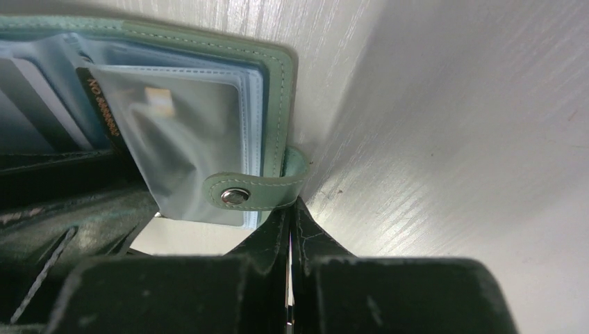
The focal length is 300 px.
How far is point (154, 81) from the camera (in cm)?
10.2
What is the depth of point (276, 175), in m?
0.12
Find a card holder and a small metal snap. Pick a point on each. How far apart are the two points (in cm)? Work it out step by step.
Card holder: pixel (236, 175), depth ≈ 10.6 cm
Small metal snap: pixel (234, 196), depth ≈ 11.1 cm
Gap across the image ≈ 0.8 cm
Depth gap = 11.1 - 10.6 = 0.5 cm
Distance = √(gap across the image² + depth gap²) = √(0.8² + 0.5²) = 0.9 cm
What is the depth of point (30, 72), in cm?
10.5
